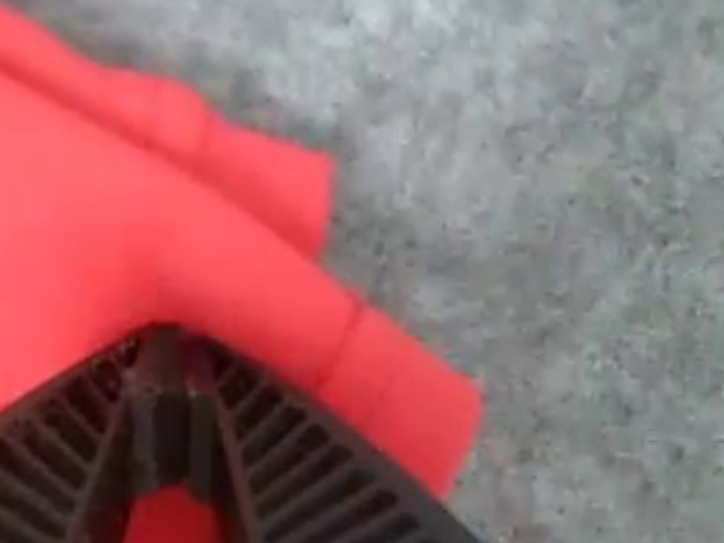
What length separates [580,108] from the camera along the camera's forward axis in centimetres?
15.2

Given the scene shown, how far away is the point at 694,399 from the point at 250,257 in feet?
0.23

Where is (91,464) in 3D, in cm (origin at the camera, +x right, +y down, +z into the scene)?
(-2.7, 2.0, 10.7)

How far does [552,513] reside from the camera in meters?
0.15

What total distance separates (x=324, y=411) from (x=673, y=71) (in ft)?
0.26

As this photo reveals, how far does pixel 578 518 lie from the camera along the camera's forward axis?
0.16 meters

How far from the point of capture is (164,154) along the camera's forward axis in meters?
0.13

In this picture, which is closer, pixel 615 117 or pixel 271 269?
pixel 271 269

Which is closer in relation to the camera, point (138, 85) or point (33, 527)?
point (33, 527)

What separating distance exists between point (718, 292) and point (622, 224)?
18mm

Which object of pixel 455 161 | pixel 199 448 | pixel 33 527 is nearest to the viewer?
pixel 33 527

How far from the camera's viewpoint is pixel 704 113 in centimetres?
15.6

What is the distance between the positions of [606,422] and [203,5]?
82 millimetres

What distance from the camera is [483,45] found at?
0.15m

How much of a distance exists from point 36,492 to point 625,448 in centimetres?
8.8

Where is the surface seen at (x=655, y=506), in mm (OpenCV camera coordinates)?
(41, 33, 159)

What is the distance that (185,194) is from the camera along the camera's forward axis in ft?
0.42

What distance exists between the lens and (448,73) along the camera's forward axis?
0.15 meters

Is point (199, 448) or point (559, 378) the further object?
point (559, 378)

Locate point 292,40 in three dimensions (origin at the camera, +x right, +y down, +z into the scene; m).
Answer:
(-0.009, -0.031, 0.141)

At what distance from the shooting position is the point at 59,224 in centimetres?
12.7

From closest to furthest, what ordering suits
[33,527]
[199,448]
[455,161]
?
1. [33,527]
2. [199,448]
3. [455,161]

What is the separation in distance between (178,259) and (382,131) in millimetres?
35
